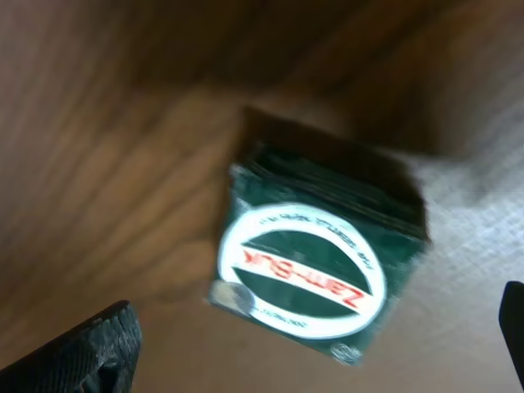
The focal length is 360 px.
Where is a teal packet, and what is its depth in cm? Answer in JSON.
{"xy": [324, 240], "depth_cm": 11.1}
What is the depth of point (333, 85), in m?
0.114
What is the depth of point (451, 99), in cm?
10.7
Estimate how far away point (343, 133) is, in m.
0.120
